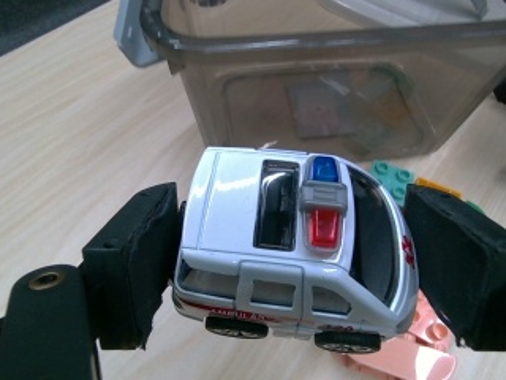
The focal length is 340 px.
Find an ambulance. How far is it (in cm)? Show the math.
Position in the image: (294, 244)
Endpoints: (183, 232), (416, 265)
Apparent size = √((416 - 183)² + (265 - 232)²) = 235 px
True size ≈ 5.7 cm
Distance from the camera = focal length · true size / apparent size = 340 · 5.7 / 235 = 8.2 cm
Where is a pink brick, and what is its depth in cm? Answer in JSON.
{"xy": [410, 360], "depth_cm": 17.7}
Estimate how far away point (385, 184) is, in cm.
24.9
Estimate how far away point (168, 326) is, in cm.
21.6
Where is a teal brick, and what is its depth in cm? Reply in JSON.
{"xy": [391, 174], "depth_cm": 25.3}
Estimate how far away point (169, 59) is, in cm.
16.1
